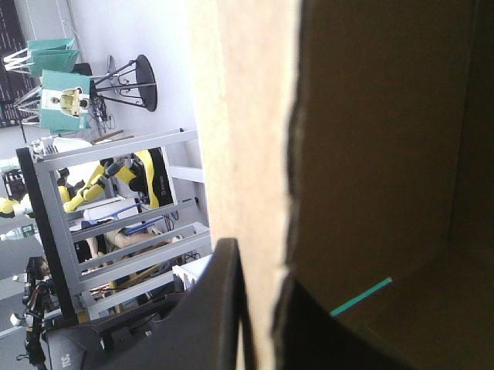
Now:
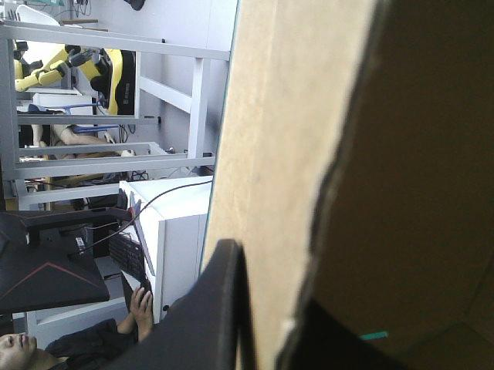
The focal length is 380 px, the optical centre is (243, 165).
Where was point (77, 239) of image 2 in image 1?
[147, 333]
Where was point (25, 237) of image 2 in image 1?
[100, 342]
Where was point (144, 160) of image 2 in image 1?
[192, 241]
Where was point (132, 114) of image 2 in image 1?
[171, 202]
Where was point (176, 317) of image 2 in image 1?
on the gripper
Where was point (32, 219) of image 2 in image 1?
[102, 324]
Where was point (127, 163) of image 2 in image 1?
[178, 248]
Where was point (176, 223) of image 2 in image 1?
hidden
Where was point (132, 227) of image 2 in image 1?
hidden
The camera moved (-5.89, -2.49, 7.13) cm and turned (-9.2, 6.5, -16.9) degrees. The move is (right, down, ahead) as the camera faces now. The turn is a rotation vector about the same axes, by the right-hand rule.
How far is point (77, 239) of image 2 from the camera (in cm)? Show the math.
In image 1: (147, 333)
Lens distortion: small
With the camera's turn undone = (147, 333) rotated by (9.2, -6.5, 16.9) degrees = (70, 230)
Disparity in y = 230 - 239 = -9 px, too small to triangulate
Estimated depth: about 139.6 cm
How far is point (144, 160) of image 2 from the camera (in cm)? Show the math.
In image 1: (192, 241)
Lens distortion: small
With the camera's turn undone = (192, 241) rotated by (9.2, -6.5, 16.9) degrees = (138, 156)
Disparity in x = 138 - 144 = -6 px, too small to triangulate
Estimated depth: about 201.2 cm
